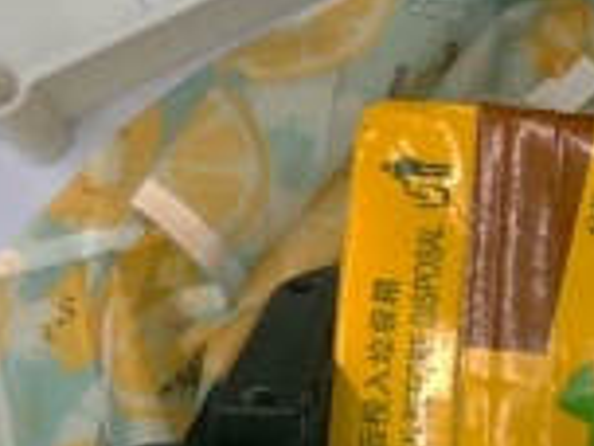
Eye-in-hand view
whats closer to the camera the yellow carton at (541, 385) or the point at (177, 224)
Tell me briefly.

The yellow carton at (541, 385), I think.

How far is the yellow carton at (541, 385) located from the point at (564, 373)? Measure in inches. Tell me briefly.

Roughly 0.1 in in a straight line.

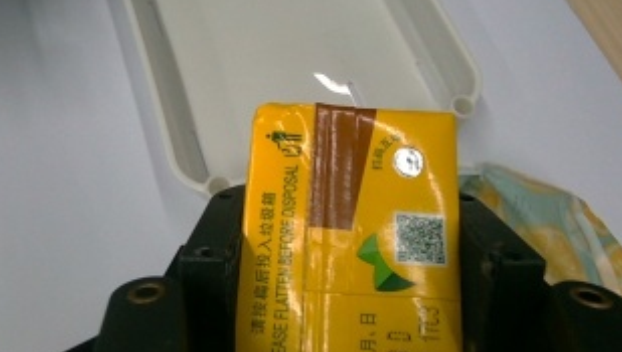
whats closer to the camera the point at (419, 3) or the yellow drink carton at (353, 246)
Tell me briefly.

The yellow drink carton at (353, 246), I think.

How far is the point at (125, 184) located from the yellow drink carton at (353, 246)? Measure in inches. Tell me briefly.

Roughly 9.4 in in a straight line.

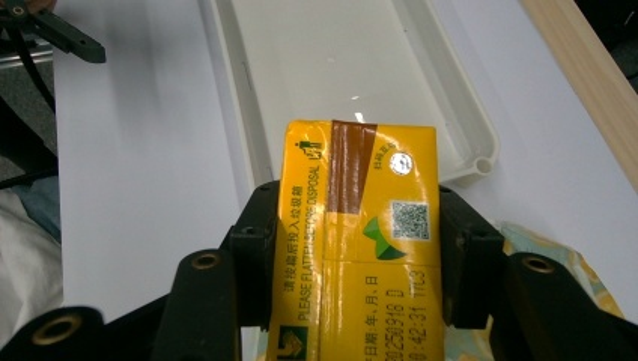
whats closer to the camera the point at (357, 238) or the point at (187, 77)
Tell me briefly.

The point at (357, 238), I think.

How far is the yellow rectangular drink carton at (357, 248) located from the point at (187, 77)? Measure in inches. Tell me briefly.

Roughly 11.9 in in a straight line.

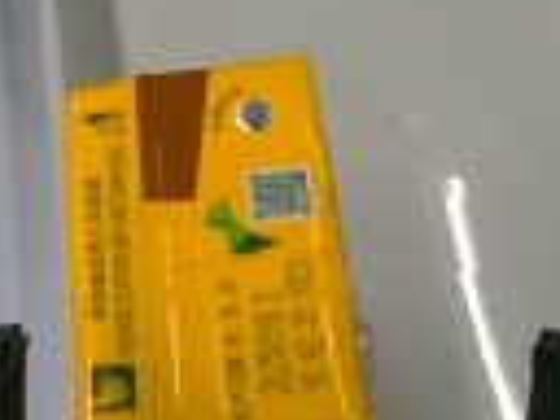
whats closer to the camera the point at (417, 120) or the point at (111, 308)
Tell me briefly.

The point at (111, 308), I think.

How far is the carton at (212, 317) located from the point at (50, 212)? Measure in inches. Tell me briefly.

Roughly 5.6 in in a straight line.

